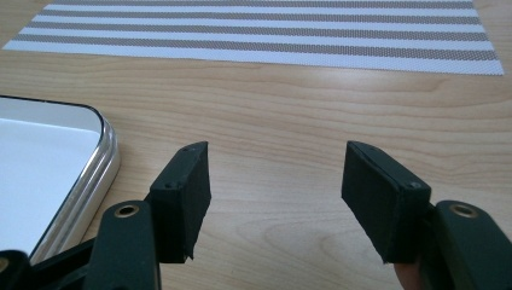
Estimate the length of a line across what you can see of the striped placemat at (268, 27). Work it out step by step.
Actual size ~ 45.0 cm
Edge pixels: (34, 17), (486, 37)
Apparent size = sqrt((486 - 34)**2 + (37 - 17)**2) = 452 px
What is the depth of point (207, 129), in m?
0.186
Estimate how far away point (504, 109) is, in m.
0.168
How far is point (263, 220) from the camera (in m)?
0.146
